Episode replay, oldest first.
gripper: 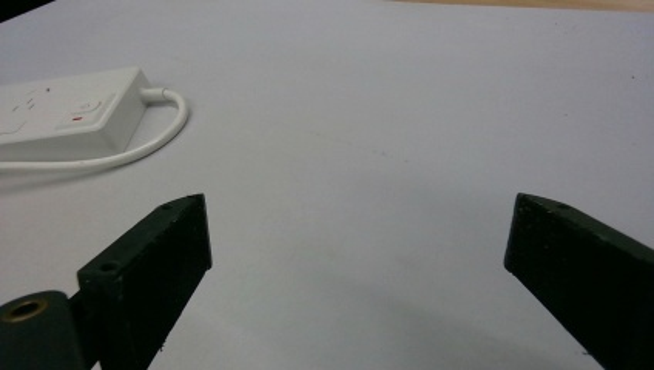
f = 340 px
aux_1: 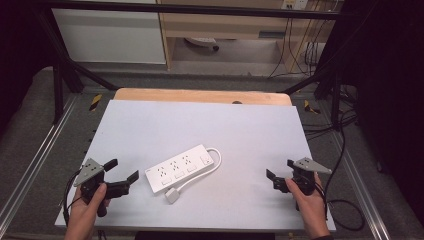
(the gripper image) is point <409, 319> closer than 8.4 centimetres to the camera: No.
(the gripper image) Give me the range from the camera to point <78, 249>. About 17.8 centimetres.
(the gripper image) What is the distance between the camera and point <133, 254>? About 6.4 centimetres.
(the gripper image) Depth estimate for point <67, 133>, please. About 21.5 centimetres.
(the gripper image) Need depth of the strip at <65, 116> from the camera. About 22.8 centimetres.
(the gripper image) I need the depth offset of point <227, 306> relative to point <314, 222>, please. About -2.5 centimetres.
